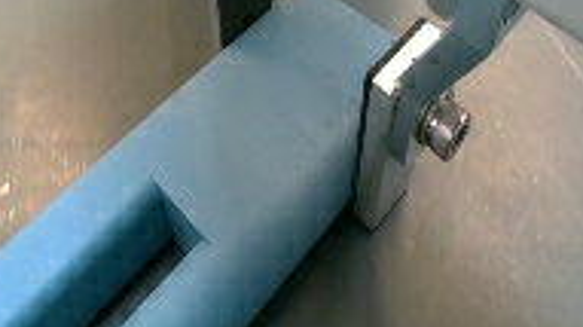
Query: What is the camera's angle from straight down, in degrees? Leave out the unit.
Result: 43
